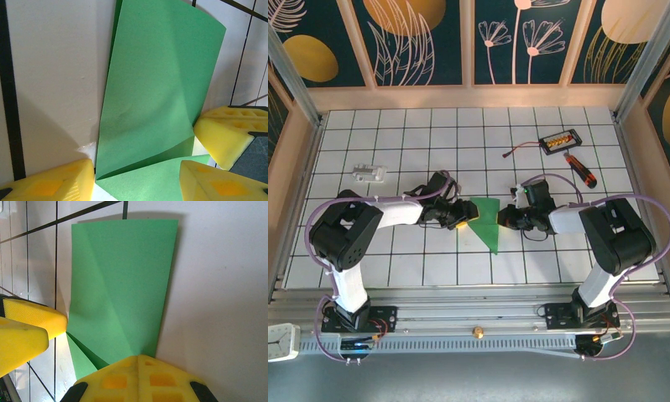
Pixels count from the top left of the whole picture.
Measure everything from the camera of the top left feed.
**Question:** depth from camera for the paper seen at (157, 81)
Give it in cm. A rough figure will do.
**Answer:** ~11 cm

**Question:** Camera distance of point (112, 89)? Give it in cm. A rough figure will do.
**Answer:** ~9 cm

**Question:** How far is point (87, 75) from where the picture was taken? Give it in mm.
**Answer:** ~79 mm

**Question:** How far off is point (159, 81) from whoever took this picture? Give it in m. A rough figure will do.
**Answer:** ~0.11 m

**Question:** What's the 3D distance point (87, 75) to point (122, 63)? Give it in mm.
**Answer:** ~19 mm

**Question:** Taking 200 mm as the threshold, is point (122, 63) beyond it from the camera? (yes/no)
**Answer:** no

